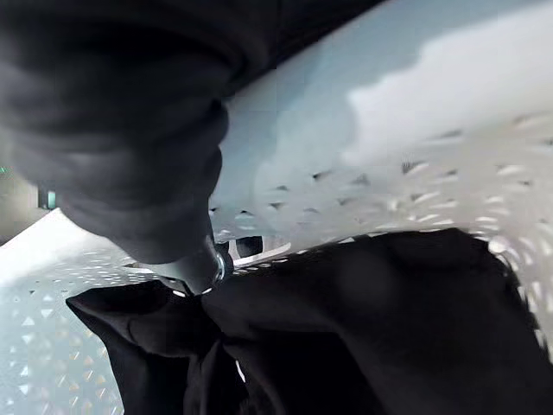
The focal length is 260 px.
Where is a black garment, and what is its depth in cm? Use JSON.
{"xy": [435, 332], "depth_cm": 13.8}
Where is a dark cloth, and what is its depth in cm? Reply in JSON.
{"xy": [116, 86], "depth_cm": 3.9}
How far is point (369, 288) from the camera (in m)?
0.144
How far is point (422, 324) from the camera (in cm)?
13.9
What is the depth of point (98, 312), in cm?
19.3
